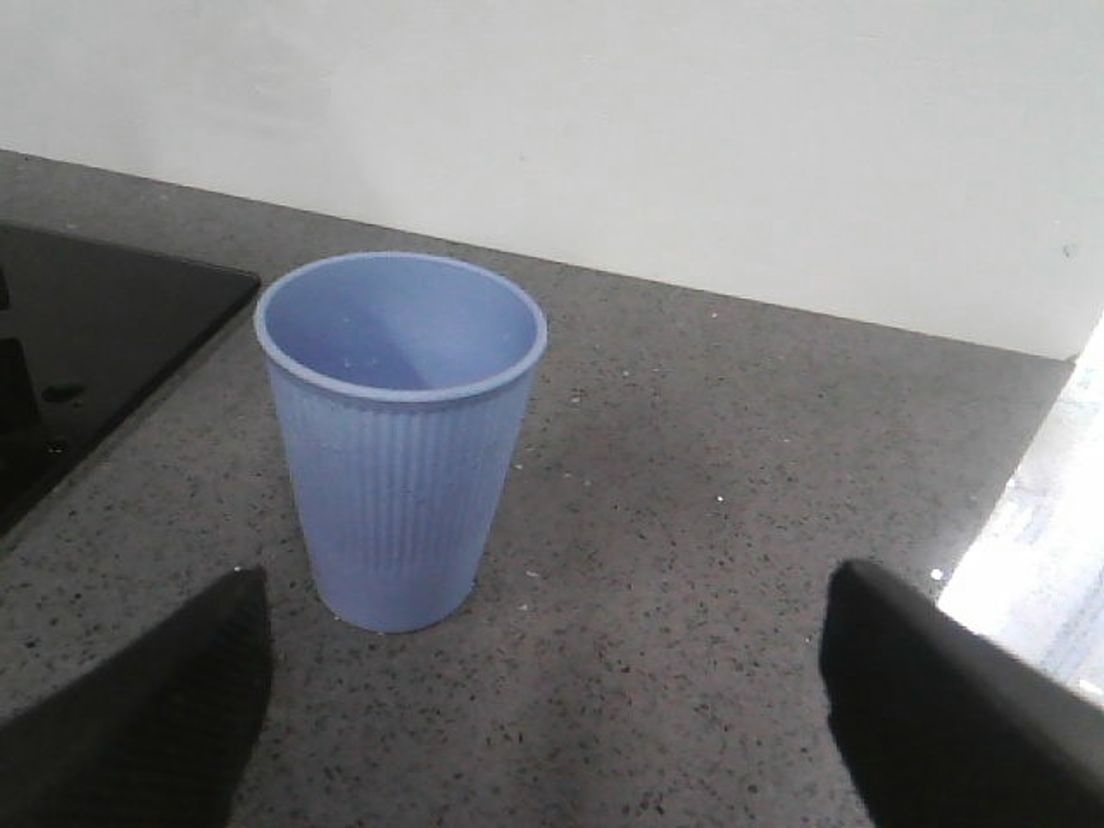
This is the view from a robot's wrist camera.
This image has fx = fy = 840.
(1) How wide do my fingers need to spread to hold the light blue ribbed plastic cup at [404, 354] (millimetres)? Just the number.
Solution: 68
(2) Before I go further, how long is the light blue ribbed plastic cup at [404, 354] (millimetres)? Just the number.
Solution: 117
